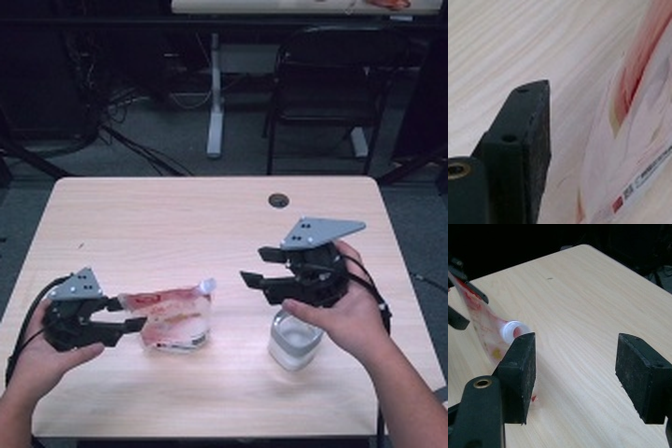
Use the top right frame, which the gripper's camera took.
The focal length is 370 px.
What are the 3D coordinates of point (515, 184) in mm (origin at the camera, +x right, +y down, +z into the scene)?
(-10, 16, 82)

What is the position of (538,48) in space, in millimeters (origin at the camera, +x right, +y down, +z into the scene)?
(-16, -49, 290)

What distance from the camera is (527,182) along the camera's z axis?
8.4 cm

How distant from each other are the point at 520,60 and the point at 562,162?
0.296 feet

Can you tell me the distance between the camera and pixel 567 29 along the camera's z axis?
0.989 feet

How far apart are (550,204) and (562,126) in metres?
0.055

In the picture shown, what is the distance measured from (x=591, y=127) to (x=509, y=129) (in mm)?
169

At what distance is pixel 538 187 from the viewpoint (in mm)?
96

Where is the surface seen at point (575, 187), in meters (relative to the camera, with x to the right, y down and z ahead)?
(0.011, 0.047, 0.228)

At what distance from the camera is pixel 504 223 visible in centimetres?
8.5

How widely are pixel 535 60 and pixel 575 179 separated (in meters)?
0.101

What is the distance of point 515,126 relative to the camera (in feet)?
0.287

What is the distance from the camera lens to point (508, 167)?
81 millimetres

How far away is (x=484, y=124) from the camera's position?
252 millimetres

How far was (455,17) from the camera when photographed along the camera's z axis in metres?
0.306

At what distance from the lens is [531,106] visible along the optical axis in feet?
0.321
